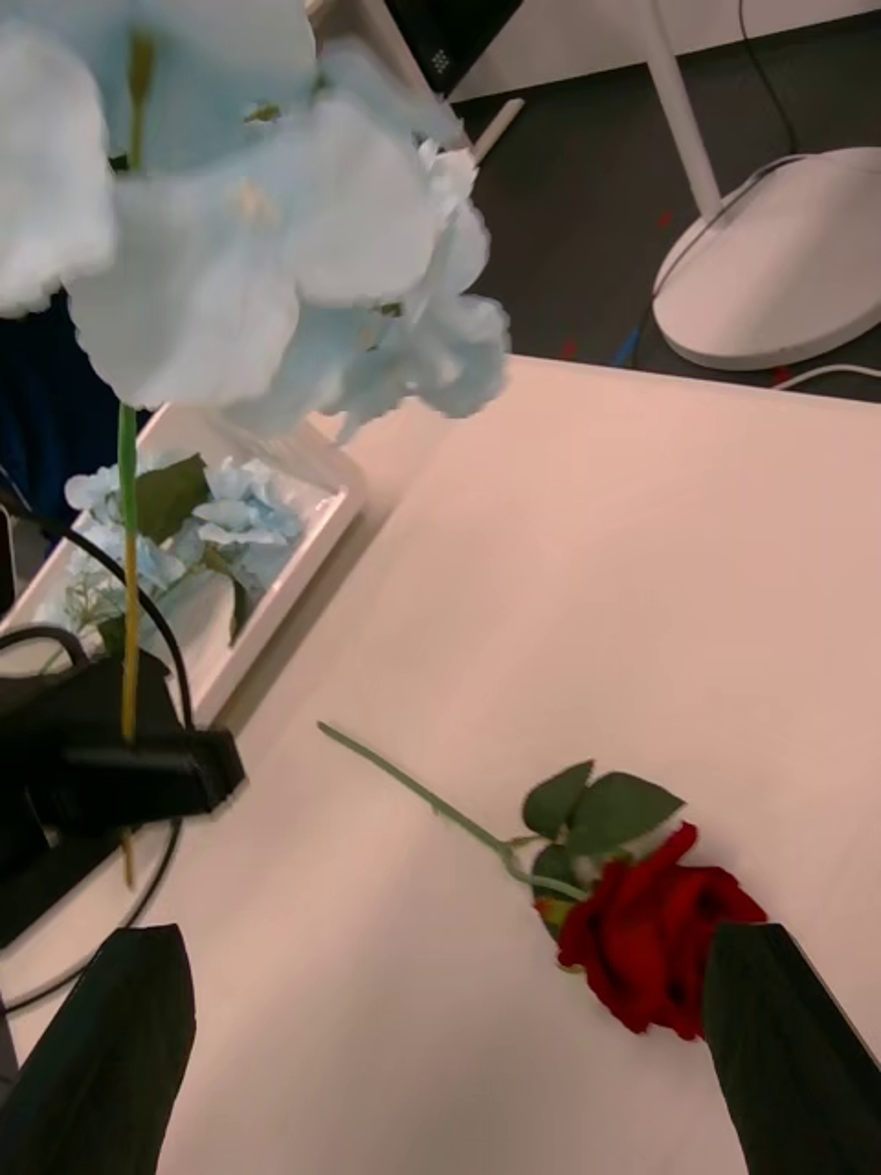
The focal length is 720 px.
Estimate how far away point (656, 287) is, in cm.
161.0
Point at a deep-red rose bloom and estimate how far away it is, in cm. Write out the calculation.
Location: (646, 944)
Opposite edges: (604, 1002), (728, 874)
Size in pixels = √((728 - 604)² + (1002 - 874)²) = 178 px
True size ≈ 7.7 cm
Distance from the camera = focal length · true size / size in pixels = 720 · 7.7 / 178 = 31.1 cm
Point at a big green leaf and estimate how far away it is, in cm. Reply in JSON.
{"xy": [615, 810], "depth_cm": 35.7}
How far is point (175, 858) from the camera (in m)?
0.581
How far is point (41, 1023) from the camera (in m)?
0.579
